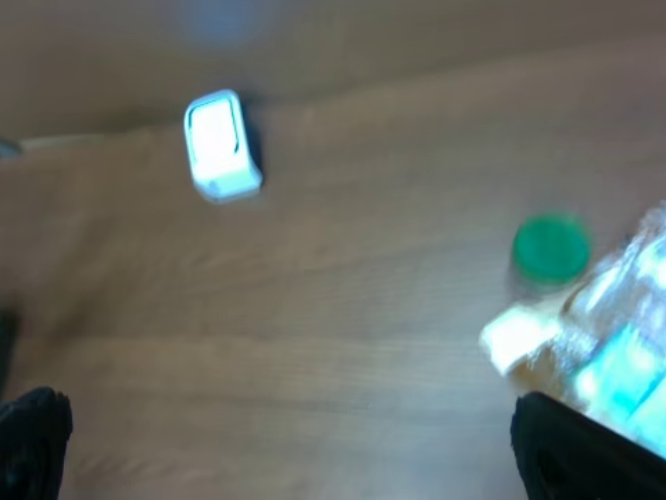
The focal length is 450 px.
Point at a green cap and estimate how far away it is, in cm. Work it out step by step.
Location: (551, 242)
Edges: (552, 214), (552, 284)
Span in the image = 284 - 214 = 70 px
True span: about 6.6 cm
Distance from the camera = focal length * true span / span in the image = 450 * 6.6 / 70 = 42.4 cm
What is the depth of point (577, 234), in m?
0.41
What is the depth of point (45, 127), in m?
0.88
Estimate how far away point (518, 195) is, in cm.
52.5
